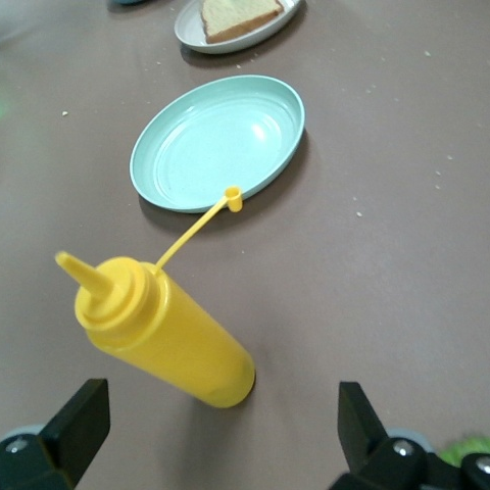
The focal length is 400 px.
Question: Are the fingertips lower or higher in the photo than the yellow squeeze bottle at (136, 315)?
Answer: The fingertips are lower in the photo.

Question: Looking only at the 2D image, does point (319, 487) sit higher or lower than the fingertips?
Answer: In the 2D image, point (319, 487) appears lower than the fingertips.

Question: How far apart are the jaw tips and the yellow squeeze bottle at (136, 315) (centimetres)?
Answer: Distance is 5.1 cm.

